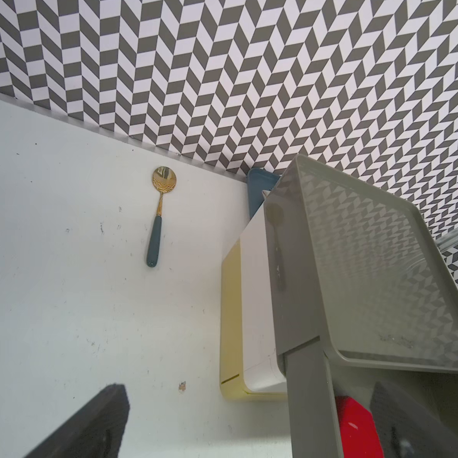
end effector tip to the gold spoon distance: 42.9 centimeters.
